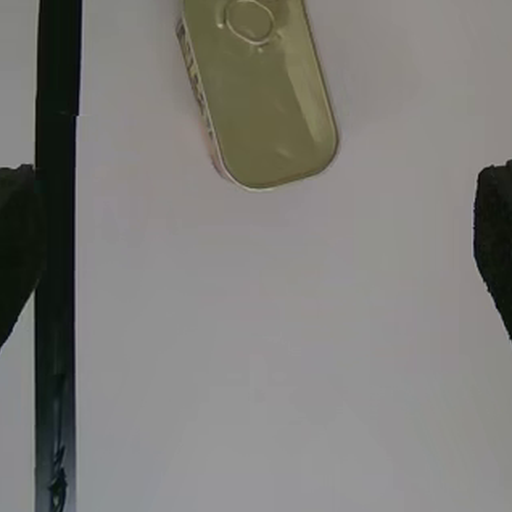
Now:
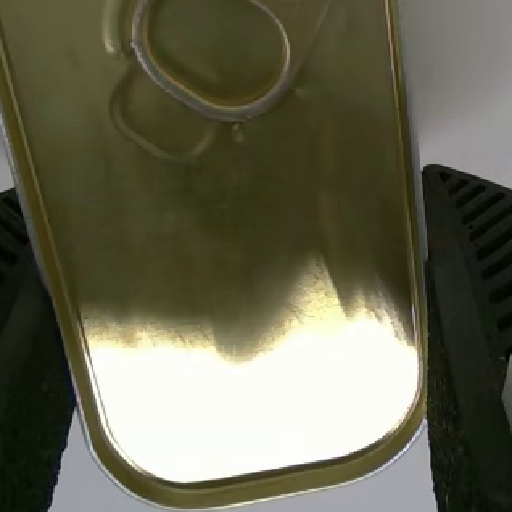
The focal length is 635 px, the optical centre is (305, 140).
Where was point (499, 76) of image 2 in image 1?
[344, 57]
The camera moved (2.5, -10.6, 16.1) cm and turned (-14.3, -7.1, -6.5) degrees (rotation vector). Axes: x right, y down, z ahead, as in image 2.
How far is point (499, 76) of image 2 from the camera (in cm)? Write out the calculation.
Same point in image 1: (344, 57)
Lens distortion: small
Corrected for the turn = (344, 57) rotated by (14.3, 7.1, 6.5) degrees = (449, -106)
Disparity in y = -106 - 76 = -182 px
Pixels from centre = -106 - 140 = -246 px
Depth = (focal length * move down - pixels from centre * move ahead) / disparity = (635 * (-10.6) - (-246) * 16.1) / (-182) = (-6731 - (-3960.6)) / (-182) = -2770.4 / (-182) = 15.2 cm
